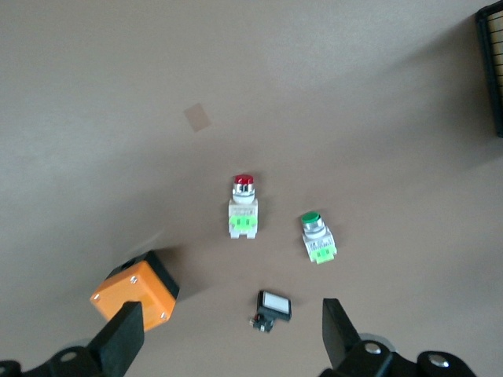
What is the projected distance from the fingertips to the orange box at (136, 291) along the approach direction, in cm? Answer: 20.4
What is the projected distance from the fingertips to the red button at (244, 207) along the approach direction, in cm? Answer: 22.1
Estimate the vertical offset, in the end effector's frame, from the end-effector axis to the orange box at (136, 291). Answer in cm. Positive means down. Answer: 7.9
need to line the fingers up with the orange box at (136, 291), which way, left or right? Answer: left
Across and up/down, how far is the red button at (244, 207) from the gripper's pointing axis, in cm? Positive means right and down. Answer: [-0.3, -2.3]
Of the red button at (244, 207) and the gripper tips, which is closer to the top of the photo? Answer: the red button at (244, 207)
